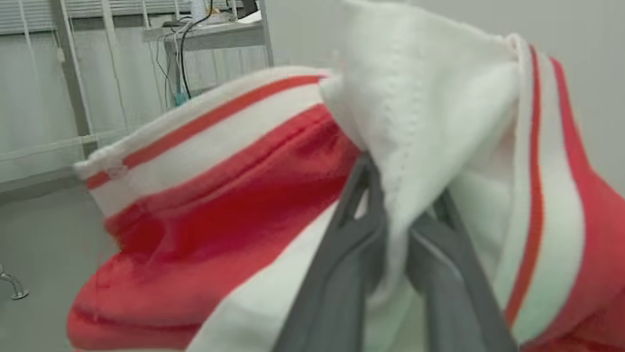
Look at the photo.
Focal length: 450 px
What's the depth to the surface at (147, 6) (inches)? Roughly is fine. Approx. 104 inches
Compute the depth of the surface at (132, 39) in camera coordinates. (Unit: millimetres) Approx. 2730 millimetres
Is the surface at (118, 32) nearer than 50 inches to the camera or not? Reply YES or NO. NO
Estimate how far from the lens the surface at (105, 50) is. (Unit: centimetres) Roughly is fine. Approx. 282 centimetres
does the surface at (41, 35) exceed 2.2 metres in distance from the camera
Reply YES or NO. YES
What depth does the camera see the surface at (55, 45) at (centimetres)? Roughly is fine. Approx. 289 centimetres
